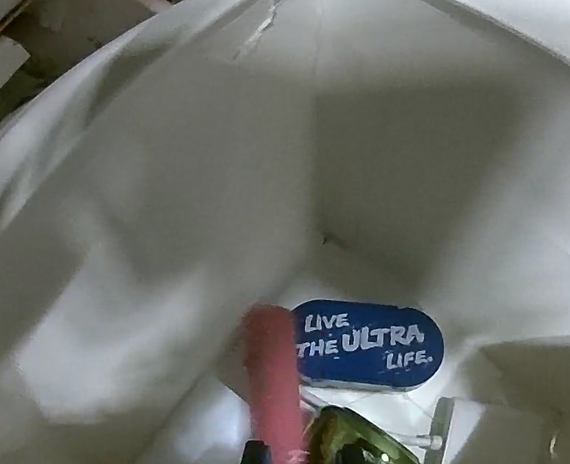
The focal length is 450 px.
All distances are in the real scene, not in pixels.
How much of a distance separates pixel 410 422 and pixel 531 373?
0.183 ft

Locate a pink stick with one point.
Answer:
(274, 386)

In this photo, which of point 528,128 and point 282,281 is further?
point 282,281

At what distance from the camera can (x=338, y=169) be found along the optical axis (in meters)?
0.149

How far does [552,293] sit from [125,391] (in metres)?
0.137

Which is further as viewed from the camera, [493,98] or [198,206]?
[198,206]

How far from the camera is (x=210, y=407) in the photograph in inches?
6.45

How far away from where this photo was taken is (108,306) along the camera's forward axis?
103mm

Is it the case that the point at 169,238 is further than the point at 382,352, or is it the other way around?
the point at 382,352

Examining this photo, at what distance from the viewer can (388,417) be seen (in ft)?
0.556

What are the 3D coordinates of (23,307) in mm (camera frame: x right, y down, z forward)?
(-53, 12, 79)

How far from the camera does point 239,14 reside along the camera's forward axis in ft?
0.266

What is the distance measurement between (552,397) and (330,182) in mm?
128

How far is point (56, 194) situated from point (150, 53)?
0.100 feet

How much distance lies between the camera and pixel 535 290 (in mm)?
129

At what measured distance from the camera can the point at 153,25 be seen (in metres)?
0.078

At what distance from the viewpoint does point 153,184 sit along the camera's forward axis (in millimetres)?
96

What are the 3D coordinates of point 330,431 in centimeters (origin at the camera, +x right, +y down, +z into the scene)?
(1.4, 6.1, 12.9)
